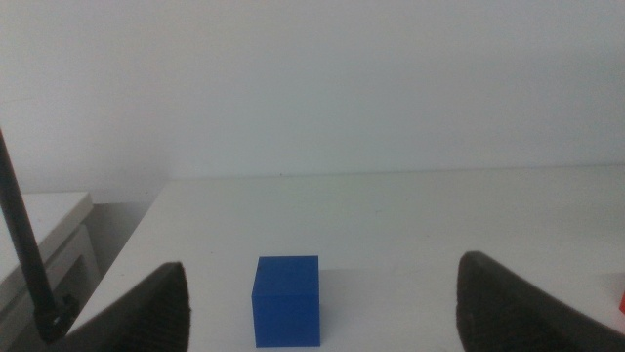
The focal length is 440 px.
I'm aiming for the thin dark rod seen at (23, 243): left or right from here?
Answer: Measured against the claw, the thin dark rod seen at (23, 243) lies left.
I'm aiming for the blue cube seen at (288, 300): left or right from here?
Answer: Measured against the claw, the blue cube seen at (288, 300) lies left.
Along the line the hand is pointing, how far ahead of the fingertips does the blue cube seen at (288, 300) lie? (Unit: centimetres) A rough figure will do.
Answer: The forward distance from the fingertips along the gripper's axis to the blue cube seen at (288, 300) is 17 centimetres.
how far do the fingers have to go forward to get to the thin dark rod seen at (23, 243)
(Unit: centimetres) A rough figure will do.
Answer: Along the tool axis, the thin dark rod seen at (23, 243) sits beyond the tool tip by 26 centimetres.
